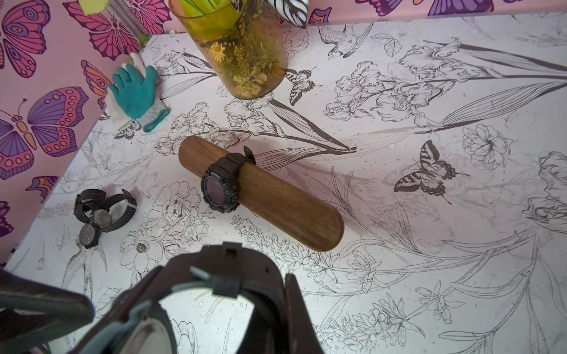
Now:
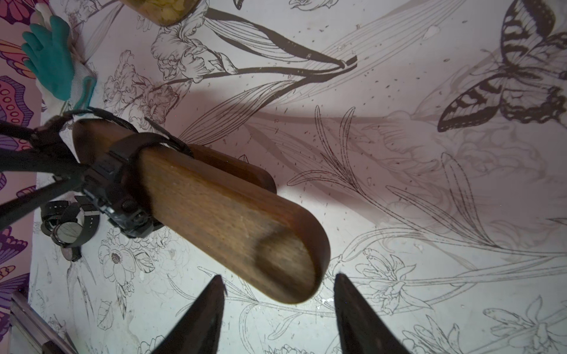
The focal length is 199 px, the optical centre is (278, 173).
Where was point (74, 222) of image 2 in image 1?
[107, 211]
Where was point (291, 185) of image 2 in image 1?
hidden
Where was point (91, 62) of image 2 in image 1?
[168, 101]
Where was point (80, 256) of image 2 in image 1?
[96, 243]
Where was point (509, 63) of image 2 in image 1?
[423, 167]
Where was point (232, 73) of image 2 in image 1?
[282, 136]
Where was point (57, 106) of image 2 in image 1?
[123, 120]
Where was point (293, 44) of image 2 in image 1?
[322, 132]
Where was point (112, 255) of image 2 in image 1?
[138, 245]
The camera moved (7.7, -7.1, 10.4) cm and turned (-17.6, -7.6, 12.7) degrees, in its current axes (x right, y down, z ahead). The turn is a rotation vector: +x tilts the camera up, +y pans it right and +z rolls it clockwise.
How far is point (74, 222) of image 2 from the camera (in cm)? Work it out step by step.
Same point in image 1: (107, 211)
Lens distortion: small
Corrected for the turn = (107, 211) rotated by (17.6, 7.6, -12.7) degrees = (157, 179)
Shift in x = 157 − 74 = 83 px
Pixels from centre = 157 − 278 = -121 px
Depth = (focal length × move right − pixels from centre × move ahead) ÷ shift = (199 × 7.7 − (-121) × 10.4) ÷ 83 = (1532.3 − (-1258.4)) ÷ 83 = 2790.7 ÷ 83 = 33.6 cm
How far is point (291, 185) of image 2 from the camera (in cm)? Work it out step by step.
Same point in image 1: hidden, so can't triangulate
Depth by eye ≈ 18.8 cm
